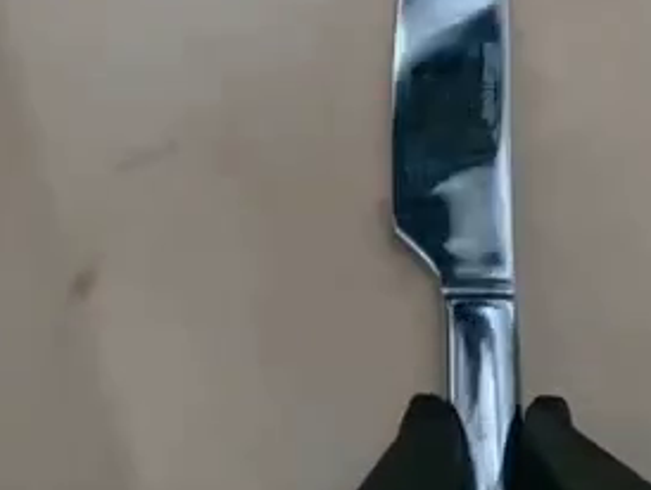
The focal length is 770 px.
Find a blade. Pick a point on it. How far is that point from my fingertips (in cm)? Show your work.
Where the fingertips would meet: at (490, 435), depth ≈ 10.9 cm
Blade: at (450, 143), depth ≈ 10.1 cm
Forward = object depth − fingertip depth = 10.1 − 10.9 = -0.8 cm
Right of the fingertips ≈ -0.6 cm
Down from the fingertips ≈ -3.9 cm
Straight-line distance = √(forward² + right² + down²) = √((-0.8)² + (-0.6)² + (-3.9)²) = 4.0 cm
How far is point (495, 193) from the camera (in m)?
0.099
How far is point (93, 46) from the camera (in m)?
0.106
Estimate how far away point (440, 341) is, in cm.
9.3
